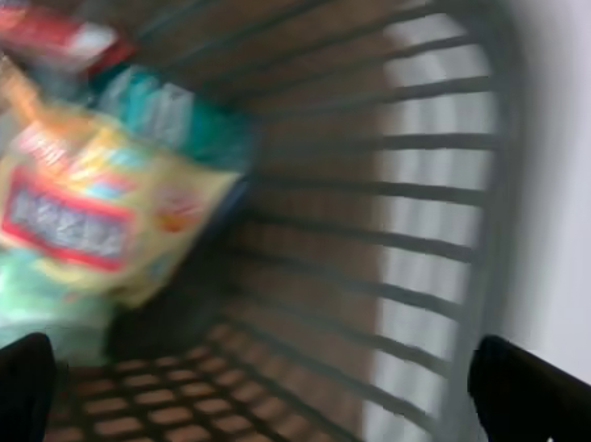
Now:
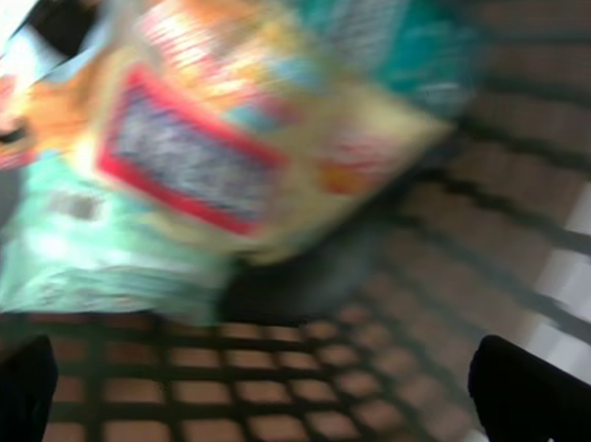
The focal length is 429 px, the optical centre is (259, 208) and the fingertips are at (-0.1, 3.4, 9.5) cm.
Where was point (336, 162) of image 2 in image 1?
[168, 210]
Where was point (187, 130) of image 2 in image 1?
[58, 204]
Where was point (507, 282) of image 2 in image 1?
[344, 280]
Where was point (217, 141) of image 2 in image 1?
[81, 208]
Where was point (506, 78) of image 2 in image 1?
[281, 142]
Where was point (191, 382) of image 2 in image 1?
[108, 421]
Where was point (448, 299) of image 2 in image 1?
[297, 304]
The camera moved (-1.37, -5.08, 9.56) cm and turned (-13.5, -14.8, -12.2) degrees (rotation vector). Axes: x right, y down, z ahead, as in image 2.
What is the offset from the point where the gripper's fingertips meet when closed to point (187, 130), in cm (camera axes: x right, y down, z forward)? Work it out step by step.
Same point in image 1: (58, 204)
Lens distortion: small
Corrected for the turn = (58, 204) rotated by (13.5, 14.8, 12.2) degrees = (191, 76)
Shift in y = 76 - 130 = -54 px
Pixels from centre = 76 - 208 = -132 px
Depth = (focal length * move down - pixels from centre * move ahead) / shift = (429 * (-5.08) - (-132) * 9.56) / (-54) = (-2179.32 - (-1261.92)) / (-54) = -917.4 / (-54) = 17.0 cm
Right of the camera = (x - centre x) * depth / focal length = (187 - 259) * 17.0 / 429 = -2.9 cm
Down from the camera = (y - centre y) * depth / focal length = (130 - 208) * 17.0 / 429 = -3.1 cm
Offset = (right, down, depth) - fingertips = (-2.9, -3.1, 17.0) - (-0.1, 3.4, 9.5) = (-2.8, -6.5, 7.5) cm
Would the fingertips close on that exact spot? no
